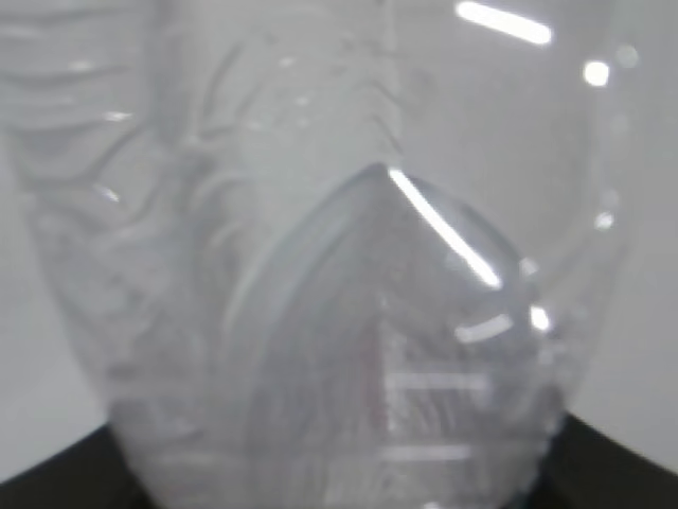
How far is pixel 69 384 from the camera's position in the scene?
11.72 inches

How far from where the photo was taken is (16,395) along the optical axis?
0.263 metres

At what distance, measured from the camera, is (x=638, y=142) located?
13.03 inches

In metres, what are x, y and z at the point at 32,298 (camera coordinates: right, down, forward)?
(-0.159, 0.033, 0.269)

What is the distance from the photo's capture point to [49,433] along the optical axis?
11.19 inches

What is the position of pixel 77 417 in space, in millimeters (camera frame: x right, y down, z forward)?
(-153, 106, 305)

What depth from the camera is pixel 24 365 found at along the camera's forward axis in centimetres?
26.7

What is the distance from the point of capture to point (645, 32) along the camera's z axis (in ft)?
1.137

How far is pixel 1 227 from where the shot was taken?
10.00 inches

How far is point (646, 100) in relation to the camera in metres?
0.335

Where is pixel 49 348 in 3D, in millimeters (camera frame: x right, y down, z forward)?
(-157, 61, 282)

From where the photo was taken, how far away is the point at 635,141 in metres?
0.332
